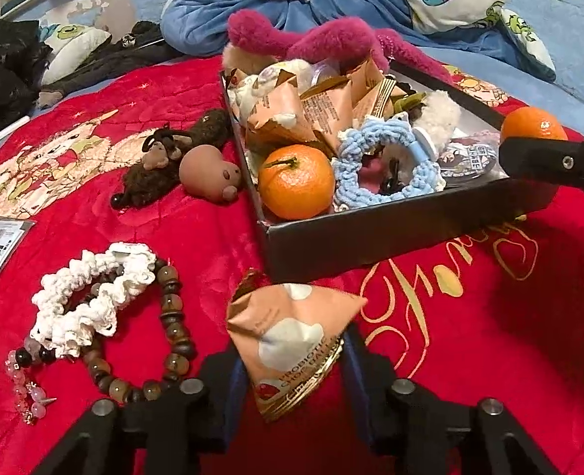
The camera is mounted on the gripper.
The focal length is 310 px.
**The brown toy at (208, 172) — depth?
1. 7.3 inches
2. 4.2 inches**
1

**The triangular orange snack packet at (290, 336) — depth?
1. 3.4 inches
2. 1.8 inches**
1

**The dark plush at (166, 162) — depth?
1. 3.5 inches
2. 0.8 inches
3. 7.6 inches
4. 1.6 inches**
3

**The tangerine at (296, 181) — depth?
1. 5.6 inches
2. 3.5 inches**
1

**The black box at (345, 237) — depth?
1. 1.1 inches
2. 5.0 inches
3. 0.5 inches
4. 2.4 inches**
2

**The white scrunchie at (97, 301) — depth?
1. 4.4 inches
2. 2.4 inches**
1

